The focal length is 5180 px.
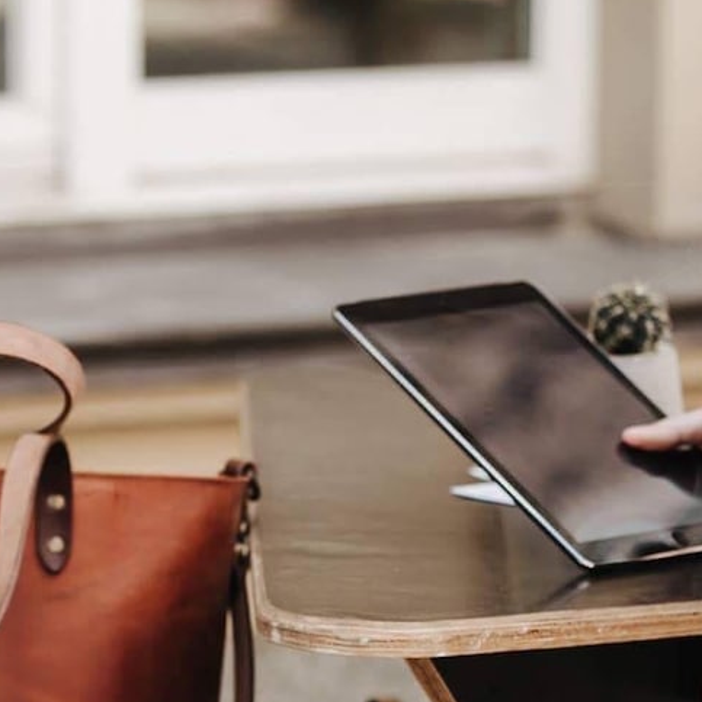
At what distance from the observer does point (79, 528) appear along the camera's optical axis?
3917 millimetres

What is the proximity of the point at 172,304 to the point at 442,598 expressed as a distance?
4.17m

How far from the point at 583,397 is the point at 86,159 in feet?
13.4

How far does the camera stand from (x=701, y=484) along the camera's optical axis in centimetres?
416

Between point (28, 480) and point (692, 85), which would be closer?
point (28, 480)

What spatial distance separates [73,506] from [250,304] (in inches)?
157

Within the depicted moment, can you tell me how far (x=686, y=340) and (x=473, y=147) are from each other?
682mm

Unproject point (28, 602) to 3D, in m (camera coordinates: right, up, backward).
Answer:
(-0.24, -0.19, -3.90)

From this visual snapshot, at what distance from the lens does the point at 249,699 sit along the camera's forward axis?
410cm

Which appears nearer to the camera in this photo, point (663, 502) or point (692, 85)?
point (663, 502)

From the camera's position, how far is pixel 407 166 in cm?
873

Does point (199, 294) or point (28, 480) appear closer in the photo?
point (28, 480)

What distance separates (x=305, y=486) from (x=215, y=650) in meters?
0.49

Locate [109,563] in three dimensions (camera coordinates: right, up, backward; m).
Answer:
(-0.18, -0.16, -3.94)

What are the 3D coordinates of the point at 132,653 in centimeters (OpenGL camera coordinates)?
(-17, -23, -396)

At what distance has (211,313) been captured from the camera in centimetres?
778

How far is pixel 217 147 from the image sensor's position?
27.9 feet

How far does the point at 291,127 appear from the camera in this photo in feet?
28.3

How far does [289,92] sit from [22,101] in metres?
0.54

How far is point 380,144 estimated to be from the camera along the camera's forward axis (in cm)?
874

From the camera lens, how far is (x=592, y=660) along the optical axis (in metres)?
3.93
